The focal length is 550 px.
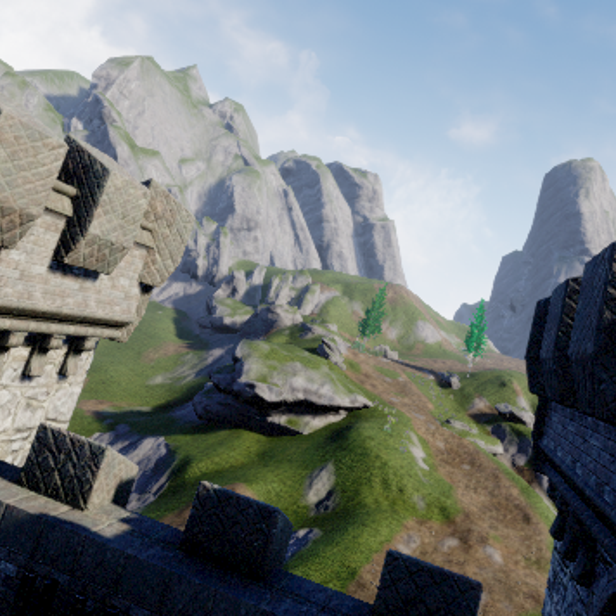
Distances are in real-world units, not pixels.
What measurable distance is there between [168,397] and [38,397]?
58738mm

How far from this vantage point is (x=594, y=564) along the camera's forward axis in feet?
24.9

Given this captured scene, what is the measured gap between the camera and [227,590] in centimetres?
845

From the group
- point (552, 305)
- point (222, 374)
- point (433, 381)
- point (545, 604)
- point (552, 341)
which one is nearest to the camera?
point (552, 341)

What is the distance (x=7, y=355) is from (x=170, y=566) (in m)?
4.84

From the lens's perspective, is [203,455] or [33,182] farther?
[203,455]

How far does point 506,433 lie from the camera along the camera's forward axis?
60.7 meters

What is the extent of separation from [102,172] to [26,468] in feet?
16.5

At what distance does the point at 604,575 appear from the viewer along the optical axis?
7113 mm

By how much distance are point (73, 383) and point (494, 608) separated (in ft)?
92.9

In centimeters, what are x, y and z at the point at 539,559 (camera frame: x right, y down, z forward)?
(1498, 1572, 3744)

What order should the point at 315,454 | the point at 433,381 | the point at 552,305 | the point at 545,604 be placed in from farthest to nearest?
the point at 433,381 > the point at 315,454 > the point at 545,604 > the point at 552,305

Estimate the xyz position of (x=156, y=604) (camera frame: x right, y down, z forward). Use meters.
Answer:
(-1.98, 3.91, 8.63)

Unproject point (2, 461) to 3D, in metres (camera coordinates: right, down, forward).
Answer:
(-5.27, 2.53, 10.96)

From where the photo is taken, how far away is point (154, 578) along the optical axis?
867 cm

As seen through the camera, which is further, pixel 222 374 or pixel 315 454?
pixel 222 374

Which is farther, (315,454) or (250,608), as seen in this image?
(315,454)

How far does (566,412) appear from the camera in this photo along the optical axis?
8.76 metres

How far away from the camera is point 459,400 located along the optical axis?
68853 mm

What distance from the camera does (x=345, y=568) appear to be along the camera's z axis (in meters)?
33.6

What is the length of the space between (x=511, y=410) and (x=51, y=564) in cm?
5978

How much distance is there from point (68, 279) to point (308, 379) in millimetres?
42614

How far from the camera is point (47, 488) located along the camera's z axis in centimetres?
997
